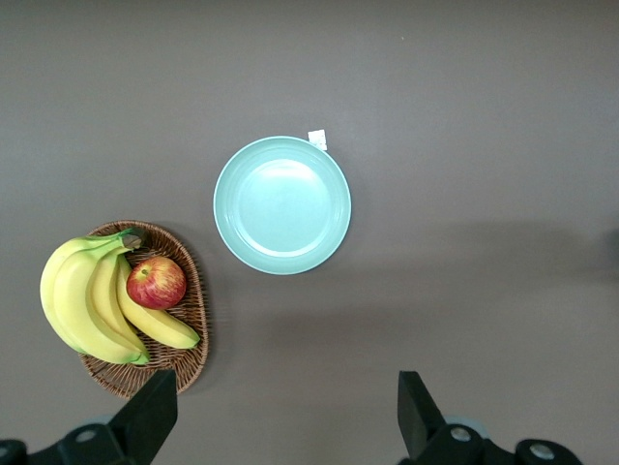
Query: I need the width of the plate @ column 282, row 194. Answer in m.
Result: 0.197m
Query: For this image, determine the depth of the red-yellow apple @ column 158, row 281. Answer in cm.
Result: 51.2cm
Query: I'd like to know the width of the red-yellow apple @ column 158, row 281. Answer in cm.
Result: 7.7cm
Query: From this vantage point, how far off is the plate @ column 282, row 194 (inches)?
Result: 21.8in
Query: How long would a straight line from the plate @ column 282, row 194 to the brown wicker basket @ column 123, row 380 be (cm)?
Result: 38.1cm
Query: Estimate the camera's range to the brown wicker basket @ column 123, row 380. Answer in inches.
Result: 22.8in
